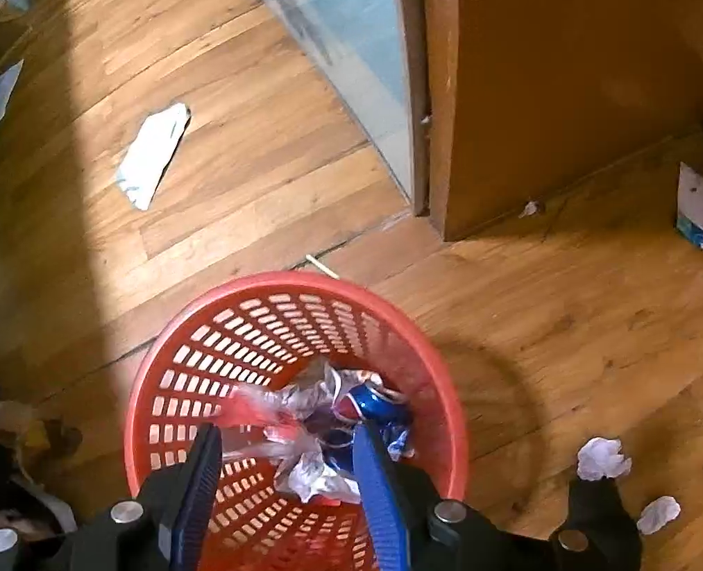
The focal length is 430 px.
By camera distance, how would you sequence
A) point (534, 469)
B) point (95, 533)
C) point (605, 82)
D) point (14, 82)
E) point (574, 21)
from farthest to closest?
point (14, 82) → point (534, 469) → point (605, 82) → point (574, 21) → point (95, 533)

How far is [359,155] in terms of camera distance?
24.85 inches

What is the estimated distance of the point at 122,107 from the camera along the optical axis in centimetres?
75.7

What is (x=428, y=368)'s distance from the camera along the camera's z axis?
280 millimetres

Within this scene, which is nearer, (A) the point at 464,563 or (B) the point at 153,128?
(A) the point at 464,563

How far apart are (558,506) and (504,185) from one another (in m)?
0.41

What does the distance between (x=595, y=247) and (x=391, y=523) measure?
0.58 meters

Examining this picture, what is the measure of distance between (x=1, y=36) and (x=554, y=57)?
164.4 cm

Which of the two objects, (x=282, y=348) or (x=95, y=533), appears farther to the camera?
(x=282, y=348)

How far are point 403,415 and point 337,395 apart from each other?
77 mm

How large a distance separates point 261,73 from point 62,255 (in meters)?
0.51

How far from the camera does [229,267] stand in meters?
0.61

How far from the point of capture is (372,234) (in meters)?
0.59

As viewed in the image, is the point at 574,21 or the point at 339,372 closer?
the point at 574,21

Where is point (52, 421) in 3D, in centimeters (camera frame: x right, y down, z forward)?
(-50.4, 22.6, 56.9)

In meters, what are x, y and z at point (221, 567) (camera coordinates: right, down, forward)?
(-0.103, 0.239, 0.292)

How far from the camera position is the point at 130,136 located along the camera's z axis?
72.6 cm

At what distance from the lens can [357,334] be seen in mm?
402

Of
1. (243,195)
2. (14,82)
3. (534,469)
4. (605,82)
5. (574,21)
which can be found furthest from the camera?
(14,82)

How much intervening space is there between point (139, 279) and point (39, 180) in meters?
0.44

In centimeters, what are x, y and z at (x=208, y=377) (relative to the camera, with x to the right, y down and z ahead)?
(-13.9, 9.0, 39.4)

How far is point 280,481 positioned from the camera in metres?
0.47

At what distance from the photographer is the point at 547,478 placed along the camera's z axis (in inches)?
18.54
